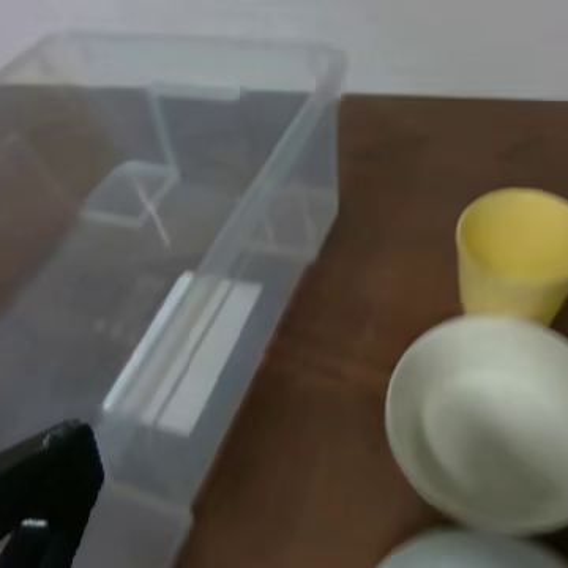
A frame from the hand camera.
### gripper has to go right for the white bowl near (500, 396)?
yes

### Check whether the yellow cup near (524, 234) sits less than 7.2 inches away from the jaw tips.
no

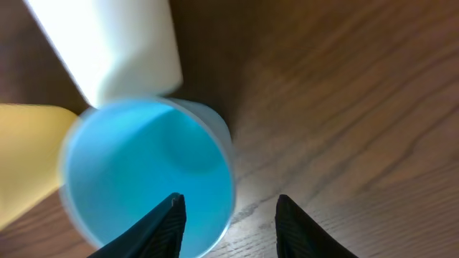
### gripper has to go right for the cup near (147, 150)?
no

